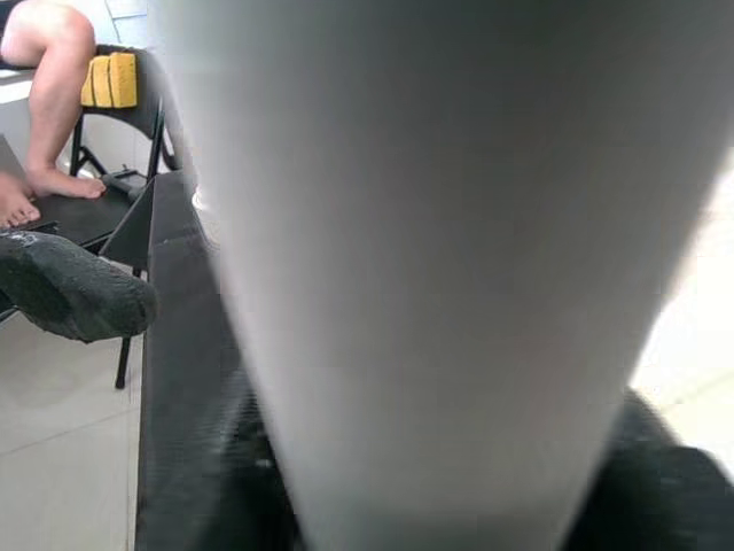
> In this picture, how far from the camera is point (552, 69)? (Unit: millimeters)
About 41 mm
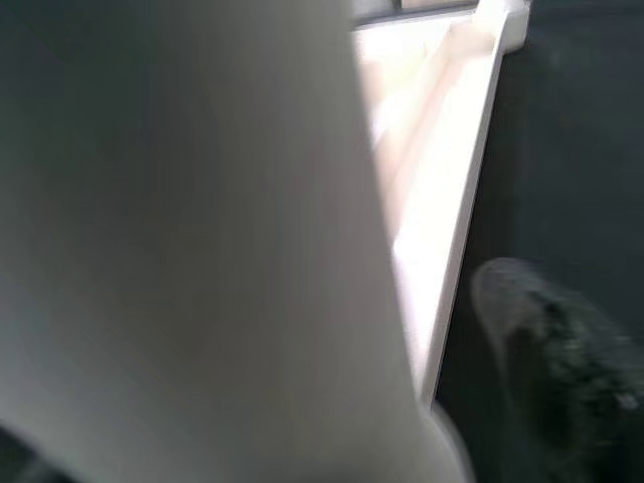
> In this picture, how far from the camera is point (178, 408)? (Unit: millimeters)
About 64 mm
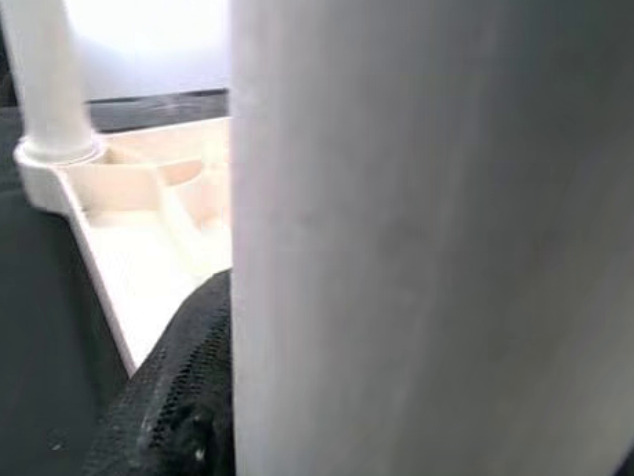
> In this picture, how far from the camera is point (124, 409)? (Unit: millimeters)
About 62 mm
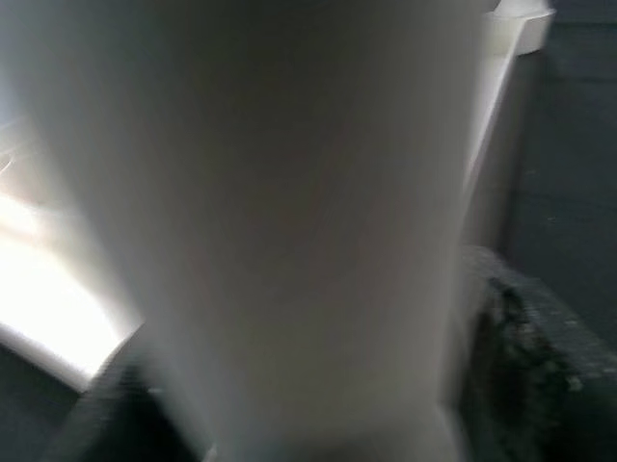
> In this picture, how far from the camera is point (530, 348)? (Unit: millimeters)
About 64 mm
